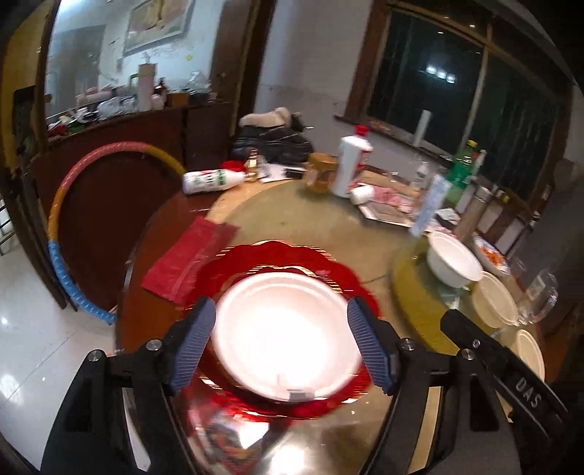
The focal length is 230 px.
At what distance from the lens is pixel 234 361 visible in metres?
0.154

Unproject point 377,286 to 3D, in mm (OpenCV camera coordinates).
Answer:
(172, 83, 368)

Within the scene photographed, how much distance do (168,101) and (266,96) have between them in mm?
1012

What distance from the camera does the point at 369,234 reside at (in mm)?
492

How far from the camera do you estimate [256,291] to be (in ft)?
0.725

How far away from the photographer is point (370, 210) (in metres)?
0.523

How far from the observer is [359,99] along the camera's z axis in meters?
1.379

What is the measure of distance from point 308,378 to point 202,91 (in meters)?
1.480

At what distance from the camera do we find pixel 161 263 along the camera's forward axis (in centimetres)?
30.1

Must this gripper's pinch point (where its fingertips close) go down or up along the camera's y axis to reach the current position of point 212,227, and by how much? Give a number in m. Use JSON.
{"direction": "up", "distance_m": 0.057}

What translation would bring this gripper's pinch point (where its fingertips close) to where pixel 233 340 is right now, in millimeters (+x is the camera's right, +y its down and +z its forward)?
(-40, 49, 42)

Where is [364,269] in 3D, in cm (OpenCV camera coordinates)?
(15.5, 5.6, 39.6)

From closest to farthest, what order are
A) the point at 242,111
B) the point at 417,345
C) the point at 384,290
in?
1. the point at 417,345
2. the point at 384,290
3. the point at 242,111

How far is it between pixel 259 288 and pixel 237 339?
62mm

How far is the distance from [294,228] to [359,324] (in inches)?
13.89

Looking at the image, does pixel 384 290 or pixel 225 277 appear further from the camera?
pixel 384 290

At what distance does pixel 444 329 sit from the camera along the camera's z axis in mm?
119

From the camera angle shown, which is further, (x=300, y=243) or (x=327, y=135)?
(x=327, y=135)

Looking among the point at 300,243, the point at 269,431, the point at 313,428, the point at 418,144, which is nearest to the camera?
the point at 269,431

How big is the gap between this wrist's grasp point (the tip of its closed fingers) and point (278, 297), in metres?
0.097

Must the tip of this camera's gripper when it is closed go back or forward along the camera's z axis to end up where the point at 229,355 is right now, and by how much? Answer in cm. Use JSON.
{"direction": "forward", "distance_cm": 2.6}

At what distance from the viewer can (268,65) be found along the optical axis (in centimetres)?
153.4

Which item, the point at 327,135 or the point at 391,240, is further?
the point at 327,135

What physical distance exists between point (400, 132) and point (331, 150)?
591 mm

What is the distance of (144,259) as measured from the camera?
1.033 feet

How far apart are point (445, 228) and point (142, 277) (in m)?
0.793

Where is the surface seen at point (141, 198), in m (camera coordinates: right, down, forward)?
(-0.721, -0.214, 0.993)
